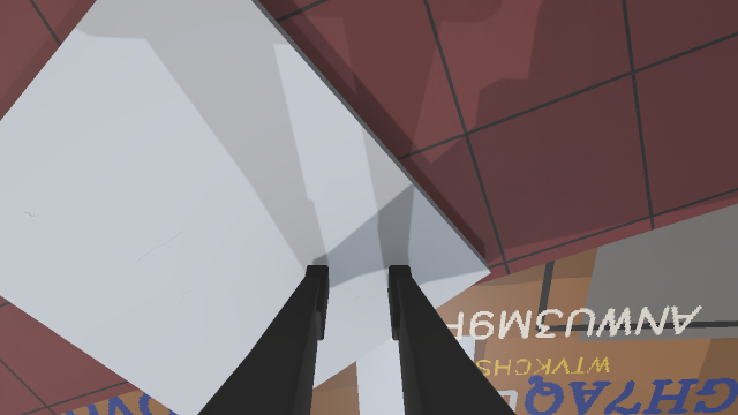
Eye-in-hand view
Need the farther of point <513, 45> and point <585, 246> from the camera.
I think point <585, 246>.
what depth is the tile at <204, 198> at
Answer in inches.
The camera is 4.2in from the tile at <204, 198>.
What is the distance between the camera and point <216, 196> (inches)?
Maybe 4.2in.
